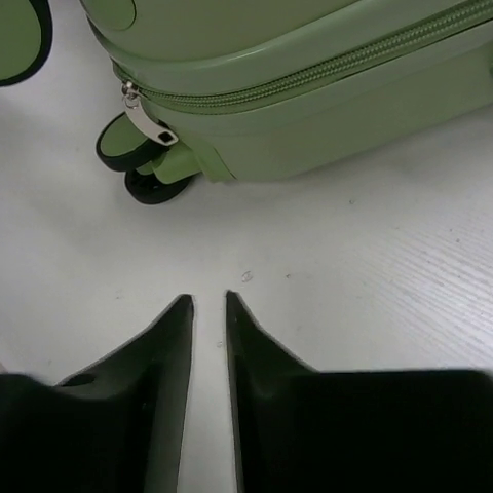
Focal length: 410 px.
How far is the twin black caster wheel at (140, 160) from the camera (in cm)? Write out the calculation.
Physical size ≈ 6.6 cm
Opposite edges: (109, 124), (172, 197)
Size in the image = √((172 − 109)² + (197 − 124)²) = 96 px
Depth = focal length × physical size ÷ size in the image = 410 × 6.6 ÷ 96 = 28.2 cm
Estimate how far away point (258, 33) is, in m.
0.151
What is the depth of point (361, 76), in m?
0.175
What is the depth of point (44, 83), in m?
0.398
